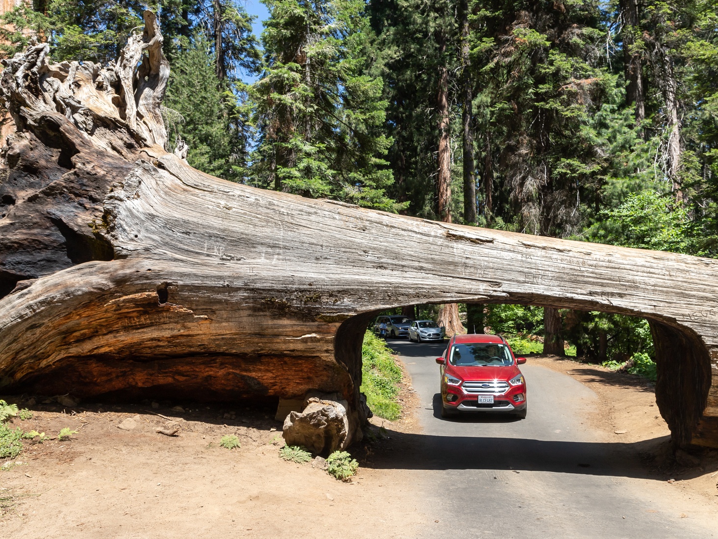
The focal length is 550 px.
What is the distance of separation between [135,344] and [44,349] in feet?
3.66

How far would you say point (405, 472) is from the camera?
8330 millimetres

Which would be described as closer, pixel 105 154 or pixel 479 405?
pixel 105 154

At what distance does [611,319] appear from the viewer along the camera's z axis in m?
18.2

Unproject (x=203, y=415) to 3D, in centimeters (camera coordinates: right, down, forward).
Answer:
(-226, 214, 825)

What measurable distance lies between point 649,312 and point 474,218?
1970 cm

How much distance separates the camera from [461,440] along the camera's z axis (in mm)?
10663

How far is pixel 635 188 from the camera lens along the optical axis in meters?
17.4

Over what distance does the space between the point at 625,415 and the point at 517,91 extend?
13418mm

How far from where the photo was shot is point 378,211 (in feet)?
25.9

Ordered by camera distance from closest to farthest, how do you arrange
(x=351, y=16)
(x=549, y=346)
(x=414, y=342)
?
(x=351, y=16) → (x=549, y=346) → (x=414, y=342)

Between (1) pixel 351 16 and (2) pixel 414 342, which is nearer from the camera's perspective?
(1) pixel 351 16

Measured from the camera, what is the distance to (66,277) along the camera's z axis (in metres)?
7.38

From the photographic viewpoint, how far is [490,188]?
1142 inches

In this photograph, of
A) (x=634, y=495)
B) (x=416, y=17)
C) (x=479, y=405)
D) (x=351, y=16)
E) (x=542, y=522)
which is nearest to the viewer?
(x=542, y=522)

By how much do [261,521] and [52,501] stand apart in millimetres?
1939

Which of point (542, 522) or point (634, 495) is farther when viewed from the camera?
point (634, 495)

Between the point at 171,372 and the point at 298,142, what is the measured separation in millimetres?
10323

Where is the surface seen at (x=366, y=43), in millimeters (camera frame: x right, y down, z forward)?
(415, -11147, 27170)

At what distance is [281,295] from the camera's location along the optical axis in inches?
294

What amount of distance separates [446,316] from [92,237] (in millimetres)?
22271

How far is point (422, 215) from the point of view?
101 feet

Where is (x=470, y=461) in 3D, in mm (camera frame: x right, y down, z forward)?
(1845, 3154, 9027)
